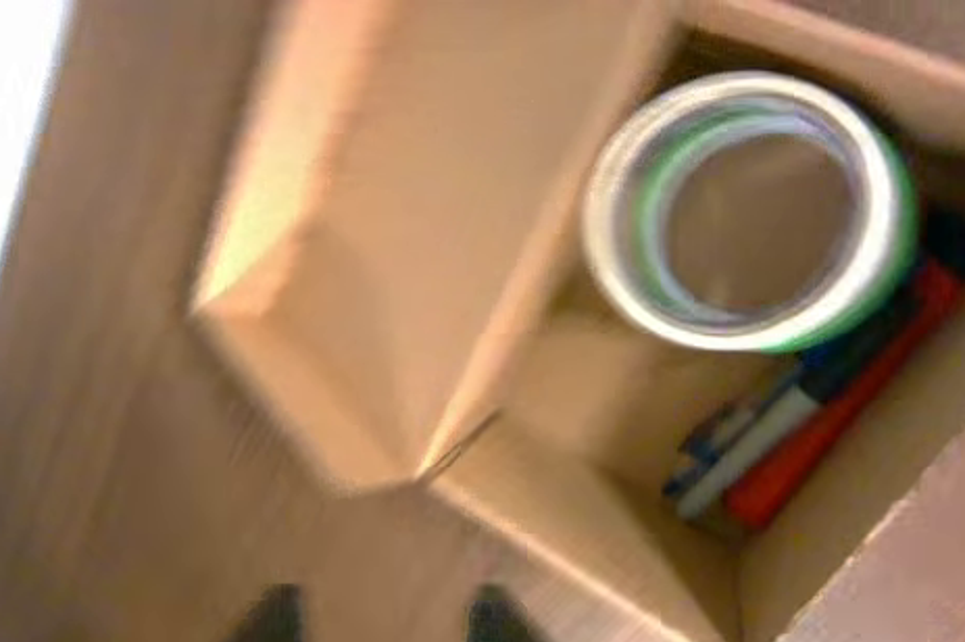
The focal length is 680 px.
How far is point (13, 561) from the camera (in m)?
0.576
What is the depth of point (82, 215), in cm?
46.1
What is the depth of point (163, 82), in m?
0.411
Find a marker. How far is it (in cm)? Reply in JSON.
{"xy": [822, 382], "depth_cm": 28.1}
